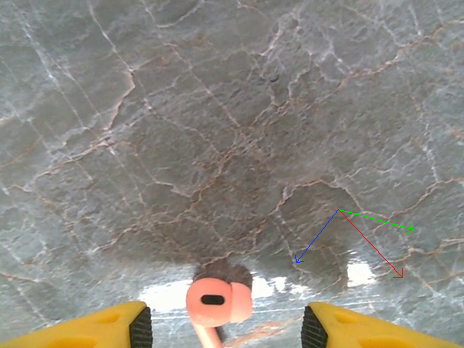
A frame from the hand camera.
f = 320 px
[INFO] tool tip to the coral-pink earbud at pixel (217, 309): 0.8 cm
